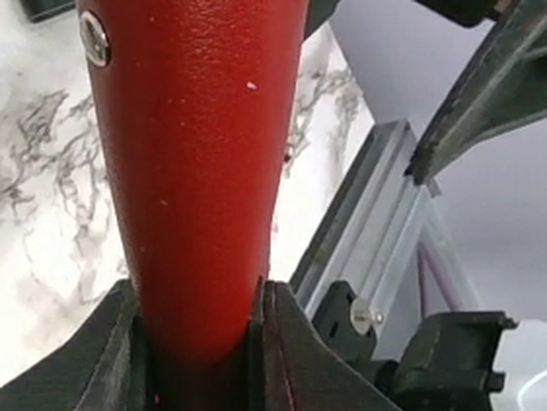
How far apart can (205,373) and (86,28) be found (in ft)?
0.199

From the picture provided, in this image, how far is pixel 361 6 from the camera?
26.18 inches

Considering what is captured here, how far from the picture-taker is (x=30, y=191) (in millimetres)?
374

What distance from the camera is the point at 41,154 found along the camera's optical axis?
15.06 inches

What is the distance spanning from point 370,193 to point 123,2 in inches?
23.38

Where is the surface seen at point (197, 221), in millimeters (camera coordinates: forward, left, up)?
(101, 10, -2)

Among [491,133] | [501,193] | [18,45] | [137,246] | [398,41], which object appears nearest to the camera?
[137,246]

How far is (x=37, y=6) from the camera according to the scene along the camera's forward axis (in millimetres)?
380

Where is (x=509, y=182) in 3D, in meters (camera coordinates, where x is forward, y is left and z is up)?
(0.732, -0.222, 0.022)

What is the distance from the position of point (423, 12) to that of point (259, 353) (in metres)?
0.580

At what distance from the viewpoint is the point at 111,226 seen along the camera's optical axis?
0.415m

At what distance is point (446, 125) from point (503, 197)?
0.605 m

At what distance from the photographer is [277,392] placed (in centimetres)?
9.2

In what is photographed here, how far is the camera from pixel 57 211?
38.6cm

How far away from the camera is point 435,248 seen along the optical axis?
0.759 metres

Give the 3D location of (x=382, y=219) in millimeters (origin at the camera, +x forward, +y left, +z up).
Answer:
(678, -95, -12)

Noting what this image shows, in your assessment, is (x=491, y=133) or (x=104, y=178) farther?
(x=104, y=178)

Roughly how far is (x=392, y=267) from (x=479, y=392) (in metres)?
0.254

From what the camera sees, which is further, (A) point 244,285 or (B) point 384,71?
(B) point 384,71

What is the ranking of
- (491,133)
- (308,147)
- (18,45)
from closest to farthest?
1. (491,133)
2. (18,45)
3. (308,147)

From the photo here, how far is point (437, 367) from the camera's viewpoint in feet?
1.491

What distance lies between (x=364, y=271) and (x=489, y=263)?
0.726 ft
